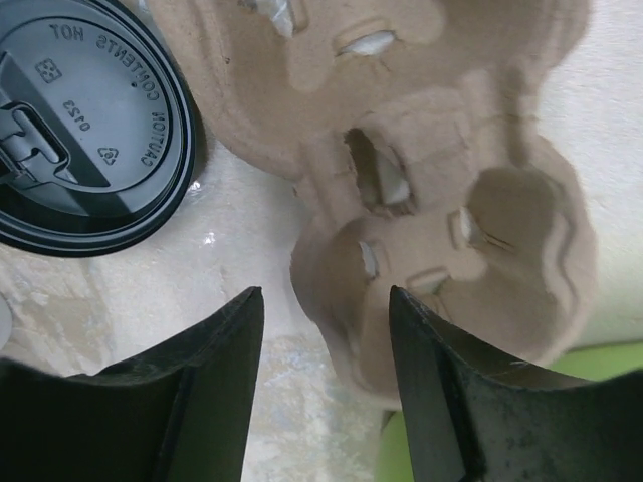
sensor-to-loose flat black lid at column 80, row 131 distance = 13.9 cm
the molded-pulp carrier at column 442, row 201 to the loose flat black lid at column 80, row 131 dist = 12.7 cm
the molded-pulp carrier at column 442, row 201 depth (from camera) = 11.8 cm
farther from camera (the spot at column 314, row 34 vs the spot at column 192, row 192) = the spot at column 192, row 192
